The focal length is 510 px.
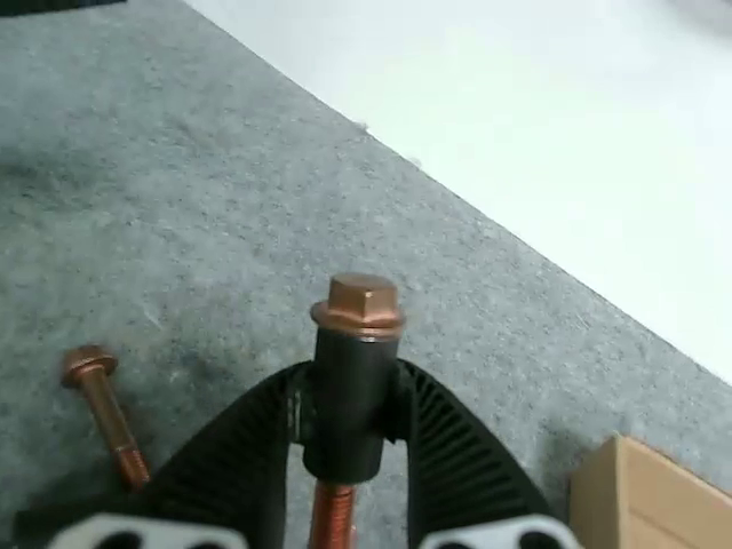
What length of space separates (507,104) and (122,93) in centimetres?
29.5

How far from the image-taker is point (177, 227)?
29.2 centimetres

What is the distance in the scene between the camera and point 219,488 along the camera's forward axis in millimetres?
82

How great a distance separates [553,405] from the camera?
0.32 metres

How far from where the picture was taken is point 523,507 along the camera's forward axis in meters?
0.08

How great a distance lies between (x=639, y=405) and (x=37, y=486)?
1.134 ft

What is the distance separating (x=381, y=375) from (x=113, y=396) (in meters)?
0.13

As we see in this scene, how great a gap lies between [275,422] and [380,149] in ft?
1.34

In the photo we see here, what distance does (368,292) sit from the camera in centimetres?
11.3

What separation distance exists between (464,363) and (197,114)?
26.8 centimetres

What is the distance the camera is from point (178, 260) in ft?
0.90

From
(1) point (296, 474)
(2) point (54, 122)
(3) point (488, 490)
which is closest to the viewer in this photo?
(3) point (488, 490)

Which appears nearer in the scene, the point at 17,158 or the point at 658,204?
the point at 17,158

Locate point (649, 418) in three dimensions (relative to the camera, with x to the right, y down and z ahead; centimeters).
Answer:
(18.1, 9.6, 34.8)

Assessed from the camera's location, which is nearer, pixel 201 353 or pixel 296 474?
pixel 296 474

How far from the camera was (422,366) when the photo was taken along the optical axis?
0.961ft

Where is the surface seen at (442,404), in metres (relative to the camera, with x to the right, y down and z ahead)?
(0.013, 0.028, 0.110)

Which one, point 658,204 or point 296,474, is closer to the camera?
point 296,474

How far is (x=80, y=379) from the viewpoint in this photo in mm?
200

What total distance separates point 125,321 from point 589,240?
0.36m

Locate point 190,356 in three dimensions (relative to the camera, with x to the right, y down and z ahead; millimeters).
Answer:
(-86, 37, 234)

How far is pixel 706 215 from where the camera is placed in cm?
39.1

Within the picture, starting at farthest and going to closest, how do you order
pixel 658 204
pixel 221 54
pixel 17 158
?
pixel 221 54 → pixel 658 204 → pixel 17 158
